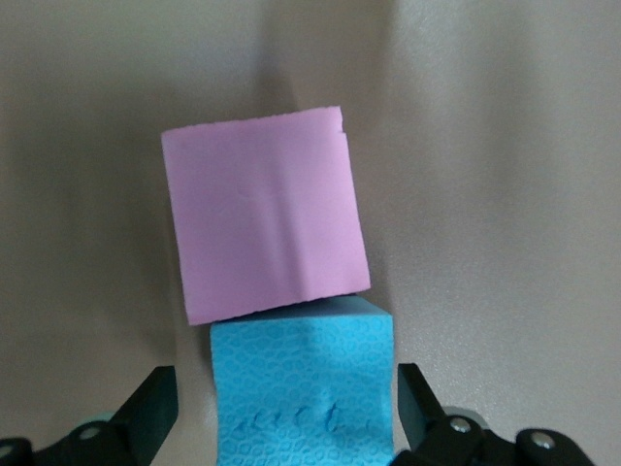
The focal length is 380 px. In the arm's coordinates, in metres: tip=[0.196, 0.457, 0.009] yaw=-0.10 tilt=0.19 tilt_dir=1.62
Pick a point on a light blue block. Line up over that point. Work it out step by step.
Light blue block: at (303, 371)
Going straight down, the gripper lands at: (288, 371)
Gap right in the image ≈ 0.009 m
Gap up in the image ≈ 0.011 m
Image right, in the arm's axes = (cos(yaw), sin(yaw)) = (cos(-0.10), sin(-0.10)) = (0.995, -0.100)
Image up, in the arm's axes = (-sin(yaw), cos(yaw)) = (0.100, 0.995)
Move = gap right * image right + gap up * image up = 0.009 * (0.995, -0.100) + 0.011 * (0.100, 0.995) = (0.010, 0.010) m
Goal = tip + move = (0.196, 0.457) + (0.010, 0.010) = (0.206, 0.467) m
Length of the move = sqrt(0.010^2 + 0.010^2) = 0.014 m
Lined up already (within 0.02 m)? 0.014 < 0.02, so yes
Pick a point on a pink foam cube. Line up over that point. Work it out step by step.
Pink foam cube: at (262, 186)
Going straight down, the gripper lands at: (288, 371)
Gap right in the image ≈ -0.003 m
Gap up in the image ≈ 0.072 m
Image right, in the arm's axes = (cos(yaw), sin(yaw)) = (cos(-0.10), sin(-0.10)) = (0.995, -0.100)
Image up, in the arm's axes = (-sin(yaw), cos(yaw)) = (0.100, 0.995)
Move = gap right * image right + gap up * image up = -0.003 * (0.995, -0.100) + 0.072 * (0.100, 0.995) = (0.004, 0.072) m
Goal = tip + move = (0.196, 0.457) + (0.004, 0.072) = (0.200, 0.529) m
Length of the move = sqrt(0.004^2 + 0.072^2) = 0.072 m
Lined up already (within 0.02 m)? 0.072 >= 0.02, so no
